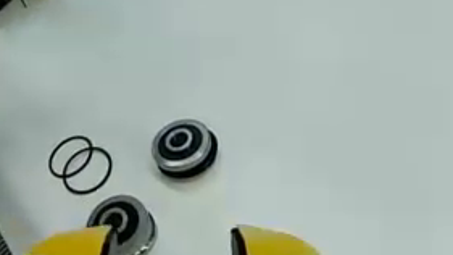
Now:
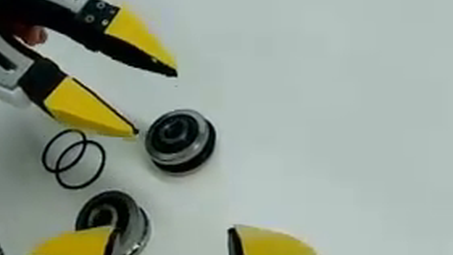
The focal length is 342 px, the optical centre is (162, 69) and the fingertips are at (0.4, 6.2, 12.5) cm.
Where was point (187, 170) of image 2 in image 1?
[191, 176]
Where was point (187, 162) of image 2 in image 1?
[191, 169]
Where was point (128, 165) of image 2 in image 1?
[134, 171]
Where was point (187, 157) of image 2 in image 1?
[192, 164]
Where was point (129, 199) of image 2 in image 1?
[137, 203]
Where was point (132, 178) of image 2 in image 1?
[139, 183]
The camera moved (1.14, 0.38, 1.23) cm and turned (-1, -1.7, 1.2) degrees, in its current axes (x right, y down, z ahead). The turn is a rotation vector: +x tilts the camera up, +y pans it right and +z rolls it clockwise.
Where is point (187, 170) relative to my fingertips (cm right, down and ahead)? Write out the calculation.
In image 1: (191, 176)
Lens distortion: small
Without the rotation = (191, 176) rotated by (1, 1.7, -1.2) degrees = (203, 169)
Shift in x = 203 - 187 = 16 px
Pixels from centre = 203 - 162 = 41 px
Depth = (focal length · move right - pixels from centre · move ahead) / shift = (342 · 1.14 - 41 · 1.23) / 16 = (389.88 - 50.43) / 16 = 339.45 / 16 = 21.2 cm
Right of the camera ≈ 1.6 cm
Down from the camera ≈ 6.5 cm
From the fingertips = (right, down, depth) - fingertips = (1.6, 6.5, 21.2) - (0.4, 6.2, 12.5) = (1.2, 0.3, 8.7) cm
Would the fingertips close on that exact spot? no
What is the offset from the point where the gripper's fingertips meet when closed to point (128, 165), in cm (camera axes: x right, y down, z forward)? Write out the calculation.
In image 1: (134, 171)
Lens distortion: small
Without the rotation = (134, 171) rotated by (1, 1.7, -1.2) degrees = (146, 165)
Shift in x = 146 - 128 = 18 px
Pixels from centre = 146 - 162 = -16 px
Depth = (focal length · move right - pixels from centre · move ahead) / shift = (342 · 1.14 - (-16) · 1.23) / 18 = (389.88 - (-19.68)) / 18 = 409.56 / 18 = 22.8 cm
Right of the camera ≈ -2.3 cm
Down from the camera ≈ 6.6 cm
From the fingertips = (right, down, depth) - fingertips = (-2.3, 6.6, 22.8) - (0.4, 6.2, 12.5) = (-2.7, 0.4, 10.3) cm
Would the fingertips close on that exact spot? no
